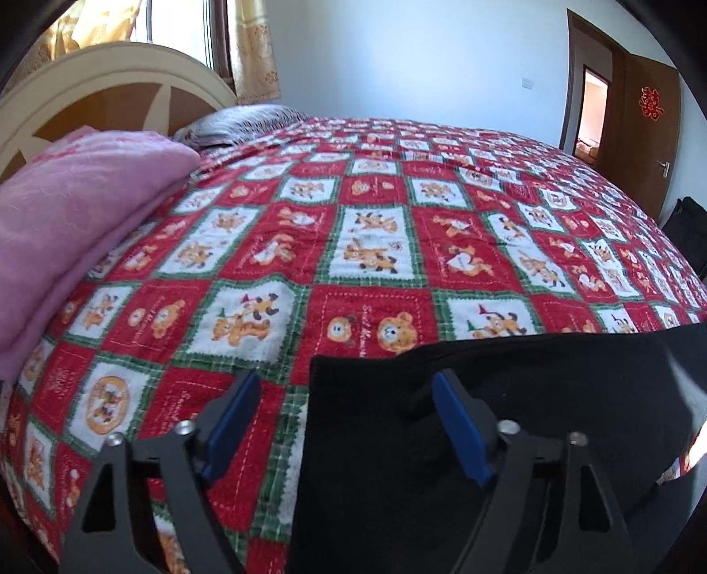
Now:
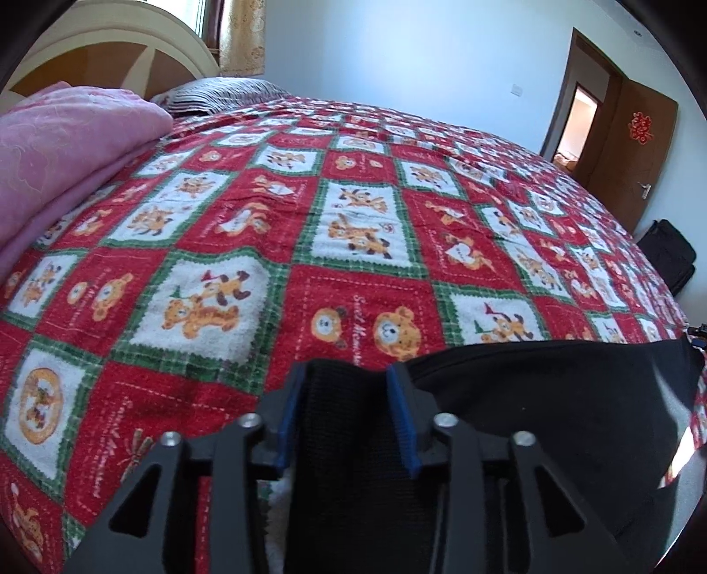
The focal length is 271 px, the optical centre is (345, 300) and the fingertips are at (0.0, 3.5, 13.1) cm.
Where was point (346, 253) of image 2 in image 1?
[358, 272]
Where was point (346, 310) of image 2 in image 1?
[355, 317]
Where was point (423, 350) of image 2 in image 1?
[418, 346]
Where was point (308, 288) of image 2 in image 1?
[325, 303]
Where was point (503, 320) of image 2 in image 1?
[497, 319]
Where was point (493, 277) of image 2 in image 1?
[490, 281]
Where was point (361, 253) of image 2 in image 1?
[371, 270]
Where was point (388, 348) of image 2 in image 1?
[389, 345]
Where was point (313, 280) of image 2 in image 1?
[330, 296]
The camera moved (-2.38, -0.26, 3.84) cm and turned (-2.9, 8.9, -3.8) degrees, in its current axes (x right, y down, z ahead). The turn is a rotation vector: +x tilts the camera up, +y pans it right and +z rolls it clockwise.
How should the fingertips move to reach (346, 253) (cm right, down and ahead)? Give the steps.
In image 1: (358, 272)
Lens distortion: small
With the camera's turn undone = (358, 272) rotated by (2.9, -8.9, 3.8) degrees = (318, 257)
Shift in x = 318 - 346 = -28 px
Pixels from centre = 318 - 345 = -27 px
Depth = (focal length * move right - pixels from centre * move ahead) / shift = (271 * (-2.38) - (-27) * 3.84) / (-28) = (-644.98 - (-103.68)) / (-28) = -541.3 / (-28) = 19.3 cm
Right of the camera = (x - centre x) * depth / focal length = (346 - 345) * 19.3 / 271 = 0.1 cm
Down from the camera = (y - centre y) * depth / focal length = (253 - 300) * 19.3 / 271 = -3.3 cm
From the fingertips = (right, down, depth) - fingertips = (0.1, -3.3, 19.3) - (0.0, 3.5, 13.1) = (0.1, -6.8, 6.2) cm
If I closed now, would that point be between the fingertips? no
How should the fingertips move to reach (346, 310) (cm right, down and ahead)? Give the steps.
In image 1: (355, 317)
Lens distortion: small
With the camera's turn undone = (355, 317) rotated by (2.9, -8.9, 3.8) degrees = (312, 303)
Shift in x = 312 - 346 = -34 px
Pixels from centre = 312 - 345 = -33 px
Depth = (focal length * move right - pixels from centre * move ahead) / shift = (271 * (-2.38) - (-33) * 3.84) / (-34) = (-644.98 - (-126.72)) / (-34) = -518.26 / (-34) = 15.2 cm
Right of the camera = (x - centre x) * depth / focal length = (346 - 345) * 15.2 / 271 = 0.1 cm
Down from the camera = (y - centre y) * depth / focal length = (310 - 300) * 15.2 / 271 = 0.6 cm
From the fingertips = (right, down, depth) - fingertips = (0.1, 0.6, 15.2) - (0.0, 3.5, 13.1) = (0.1, -2.9, 2.1) cm
If I closed now, would that point be between the fingertips? no
